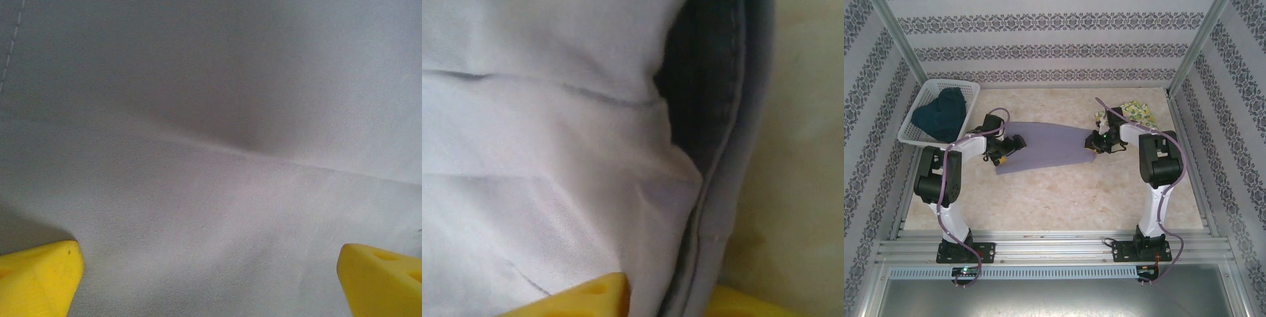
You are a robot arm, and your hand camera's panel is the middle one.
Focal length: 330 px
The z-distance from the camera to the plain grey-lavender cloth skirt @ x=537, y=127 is 0.11m.
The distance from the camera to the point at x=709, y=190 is 0.07m.
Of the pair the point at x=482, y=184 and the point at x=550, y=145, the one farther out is the point at x=482, y=184.
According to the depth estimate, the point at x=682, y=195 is 0.07m from the camera.
